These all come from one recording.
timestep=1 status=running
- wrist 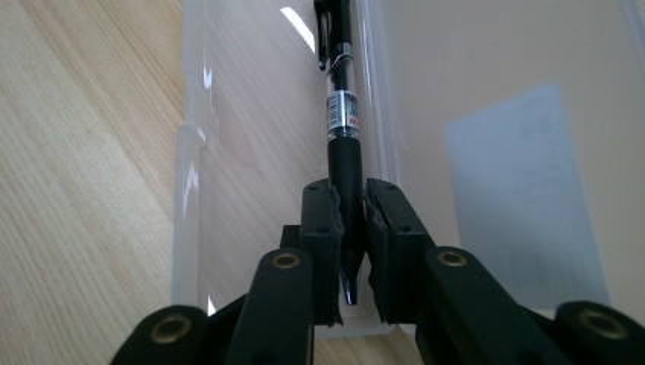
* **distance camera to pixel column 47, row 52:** 143 millimetres
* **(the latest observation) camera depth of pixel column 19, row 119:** 135 millimetres
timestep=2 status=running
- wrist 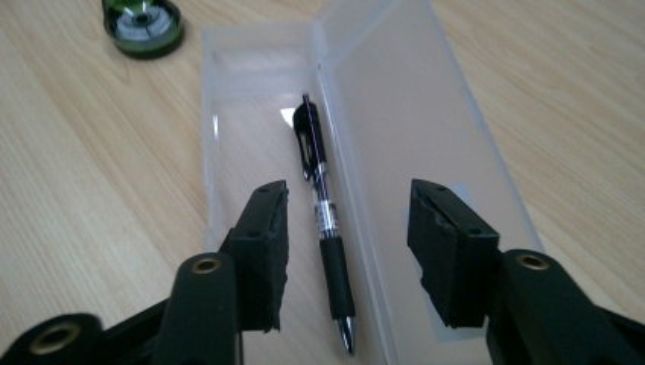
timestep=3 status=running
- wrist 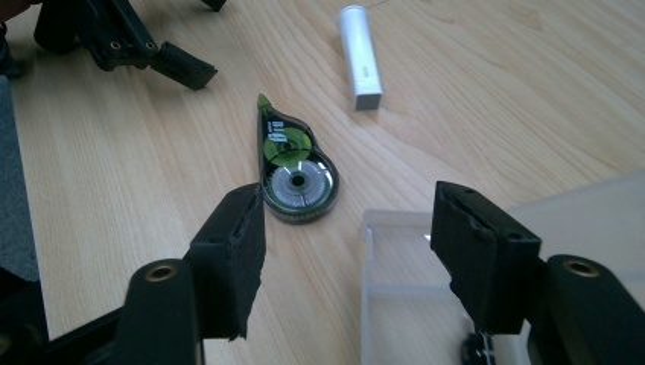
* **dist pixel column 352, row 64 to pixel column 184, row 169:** 140 millimetres
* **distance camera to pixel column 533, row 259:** 69 millimetres
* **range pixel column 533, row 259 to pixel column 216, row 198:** 182 millimetres
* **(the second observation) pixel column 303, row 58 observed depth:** 234 millimetres
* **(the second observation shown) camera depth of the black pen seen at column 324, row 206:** 174 millimetres
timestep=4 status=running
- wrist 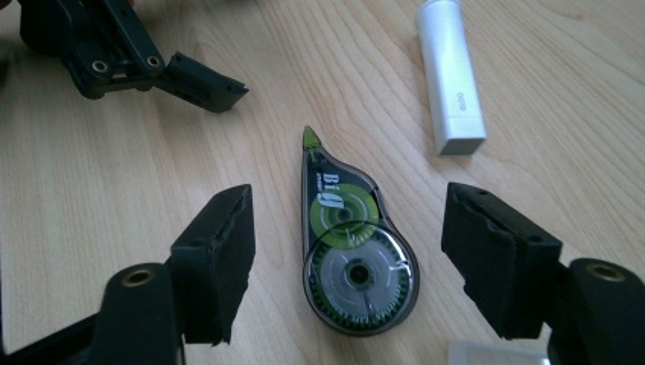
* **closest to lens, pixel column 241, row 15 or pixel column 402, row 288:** Pixel column 402, row 288
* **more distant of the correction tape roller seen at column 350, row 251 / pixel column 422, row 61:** Pixel column 422, row 61
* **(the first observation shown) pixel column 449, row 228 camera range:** 136 millimetres
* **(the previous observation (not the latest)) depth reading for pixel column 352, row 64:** 243 millimetres
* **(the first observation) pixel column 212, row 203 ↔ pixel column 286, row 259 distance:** 72 millimetres
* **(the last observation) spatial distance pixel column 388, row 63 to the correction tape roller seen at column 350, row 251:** 120 millimetres
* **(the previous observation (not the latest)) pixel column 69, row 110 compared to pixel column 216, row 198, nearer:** Pixel column 216, row 198
